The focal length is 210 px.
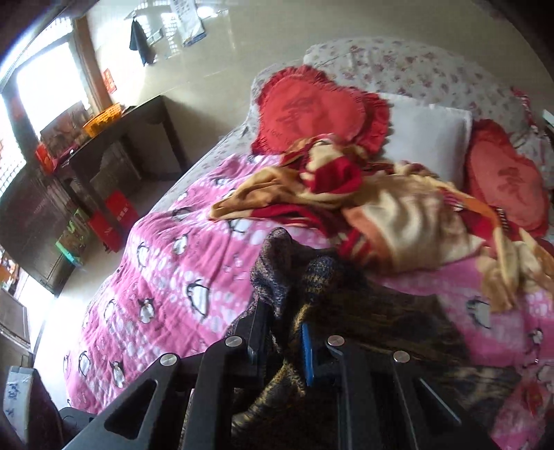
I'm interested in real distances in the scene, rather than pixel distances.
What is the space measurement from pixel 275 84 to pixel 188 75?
810 mm

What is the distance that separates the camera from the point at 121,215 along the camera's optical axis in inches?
50.85

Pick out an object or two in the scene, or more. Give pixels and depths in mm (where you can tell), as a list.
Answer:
- dark desk (114, 145)
- white pillow (426, 135): 400 mm
- blanket (180, 277): 293 mm

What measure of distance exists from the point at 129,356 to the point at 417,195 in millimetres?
504

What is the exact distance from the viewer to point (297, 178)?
12.02 inches

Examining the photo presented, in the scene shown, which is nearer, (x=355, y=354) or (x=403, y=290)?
(x=355, y=354)

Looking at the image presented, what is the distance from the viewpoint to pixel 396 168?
37.5 centimetres

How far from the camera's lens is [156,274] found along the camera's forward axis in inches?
12.13

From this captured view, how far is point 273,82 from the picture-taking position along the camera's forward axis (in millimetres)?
581

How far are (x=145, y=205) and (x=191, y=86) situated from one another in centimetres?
109.5

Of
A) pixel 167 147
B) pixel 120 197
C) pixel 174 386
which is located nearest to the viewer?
pixel 174 386

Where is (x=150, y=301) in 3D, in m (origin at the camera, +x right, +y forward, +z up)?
(-0.209, 0.293, -0.096)

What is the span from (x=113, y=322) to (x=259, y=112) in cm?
77.8

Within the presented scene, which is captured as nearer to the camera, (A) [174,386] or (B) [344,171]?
(A) [174,386]

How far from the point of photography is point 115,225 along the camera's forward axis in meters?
1.216

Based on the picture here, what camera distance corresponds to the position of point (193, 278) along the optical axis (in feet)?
0.946

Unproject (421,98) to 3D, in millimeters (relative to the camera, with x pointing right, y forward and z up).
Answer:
(429, 416, 434)

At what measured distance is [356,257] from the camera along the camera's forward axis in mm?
242
